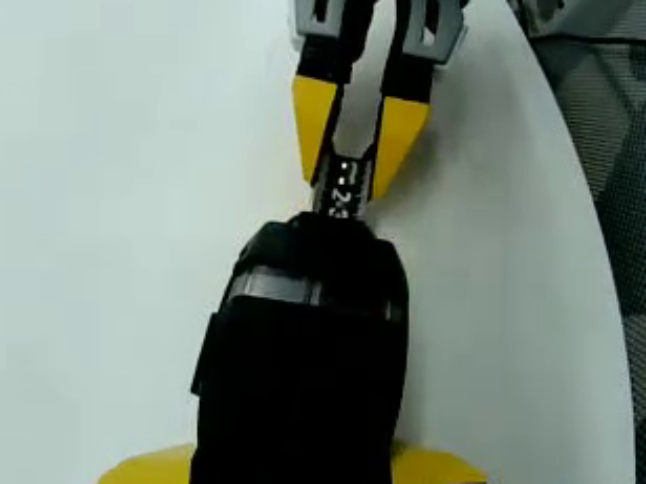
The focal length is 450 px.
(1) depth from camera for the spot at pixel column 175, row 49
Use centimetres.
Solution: approximately 29.4 cm
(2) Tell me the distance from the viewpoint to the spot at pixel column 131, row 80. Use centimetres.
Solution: approximately 27.0 cm
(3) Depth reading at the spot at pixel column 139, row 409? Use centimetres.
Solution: approximately 15.6 cm
